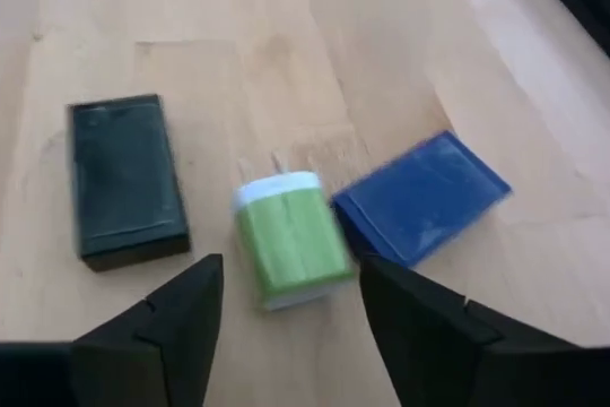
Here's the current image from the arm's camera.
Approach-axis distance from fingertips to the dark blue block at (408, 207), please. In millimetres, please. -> 21
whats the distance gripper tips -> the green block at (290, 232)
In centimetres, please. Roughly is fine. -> 1
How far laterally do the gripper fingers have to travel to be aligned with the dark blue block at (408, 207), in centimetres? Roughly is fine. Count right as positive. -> 4
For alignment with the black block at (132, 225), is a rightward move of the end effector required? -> nope
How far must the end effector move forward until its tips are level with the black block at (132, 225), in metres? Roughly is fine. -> 0.01
